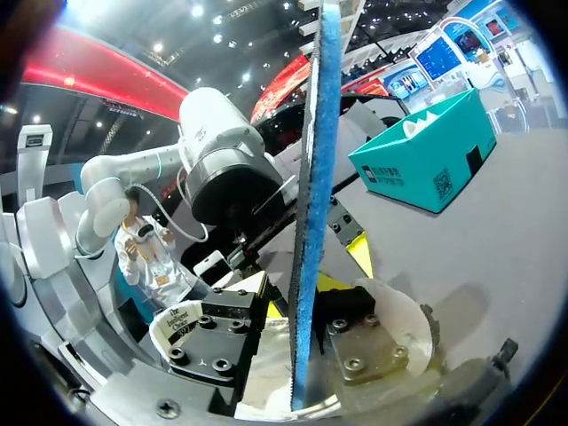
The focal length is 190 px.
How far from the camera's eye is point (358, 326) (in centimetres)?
6.4

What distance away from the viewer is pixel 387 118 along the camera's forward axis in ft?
7.374

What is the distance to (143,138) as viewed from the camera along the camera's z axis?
15.614 feet

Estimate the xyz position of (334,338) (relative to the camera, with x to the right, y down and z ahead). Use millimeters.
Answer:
(19, 54, 60)

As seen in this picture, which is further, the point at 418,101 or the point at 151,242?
the point at 418,101

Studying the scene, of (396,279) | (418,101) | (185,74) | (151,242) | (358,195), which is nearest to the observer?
(396,279)

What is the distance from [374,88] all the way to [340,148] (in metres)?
4.980

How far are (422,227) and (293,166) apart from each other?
229.9 centimetres

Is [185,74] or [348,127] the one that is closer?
[348,127]

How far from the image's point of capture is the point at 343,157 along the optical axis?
2453 mm

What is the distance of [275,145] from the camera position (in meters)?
2.555

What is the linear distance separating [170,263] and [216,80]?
19.730 feet

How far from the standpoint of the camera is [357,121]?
2.360 feet

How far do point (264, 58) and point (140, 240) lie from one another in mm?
6492

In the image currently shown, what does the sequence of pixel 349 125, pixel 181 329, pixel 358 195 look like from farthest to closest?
pixel 349 125, pixel 358 195, pixel 181 329

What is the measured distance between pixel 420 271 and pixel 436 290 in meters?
0.045

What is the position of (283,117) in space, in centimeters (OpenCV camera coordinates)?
(-6.2, -120.3, 242.4)

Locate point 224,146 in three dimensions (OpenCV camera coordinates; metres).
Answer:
(-0.076, -0.068, 0.207)

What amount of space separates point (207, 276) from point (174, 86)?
5462mm

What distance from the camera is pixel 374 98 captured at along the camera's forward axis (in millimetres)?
2251

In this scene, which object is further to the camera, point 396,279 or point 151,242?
point 151,242

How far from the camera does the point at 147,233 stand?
100.7 cm

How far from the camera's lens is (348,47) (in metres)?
5.064
